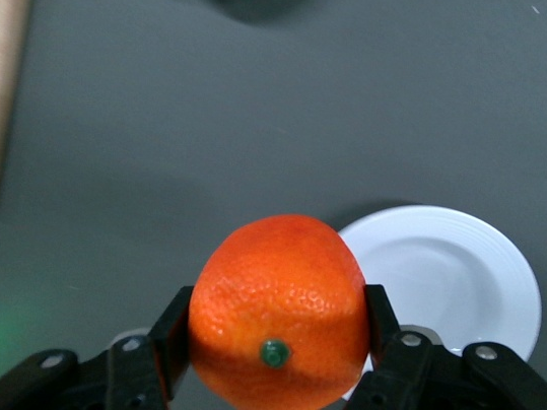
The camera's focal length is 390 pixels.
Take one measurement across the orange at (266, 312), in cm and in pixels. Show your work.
Real span ≈ 6.0 cm
Edge pixels: (189, 312), (365, 312)
Span in pixels = 365 - 189 = 176 px
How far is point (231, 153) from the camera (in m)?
0.37
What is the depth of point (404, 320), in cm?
39.3
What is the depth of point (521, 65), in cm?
34.0
